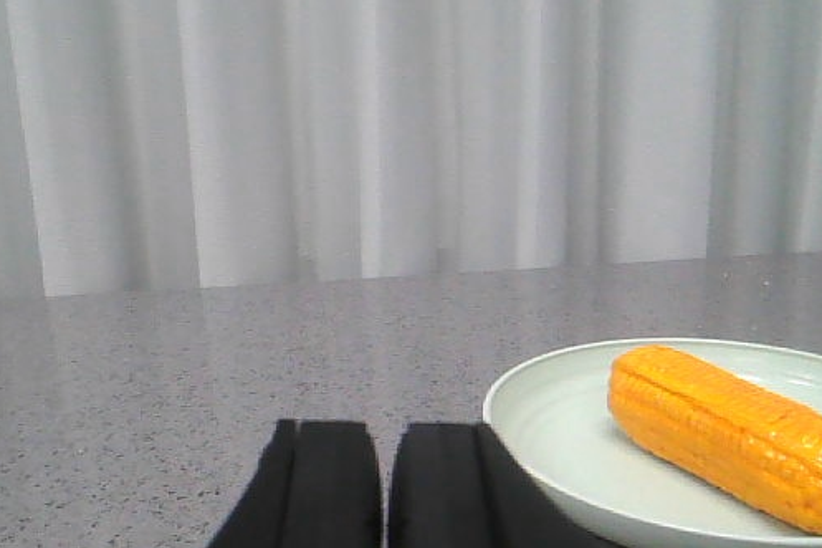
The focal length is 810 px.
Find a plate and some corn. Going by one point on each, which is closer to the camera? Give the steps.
Plate: pixel (548, 411), depth ≈ 40.2 cm
Corn: pixel (736, 434), depth ≈ 30.9 cm
Comparison: 30.9 < 40.2
Answer: corn
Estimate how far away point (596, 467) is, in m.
0.352
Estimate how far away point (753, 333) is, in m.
0.534
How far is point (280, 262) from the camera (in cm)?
72.6
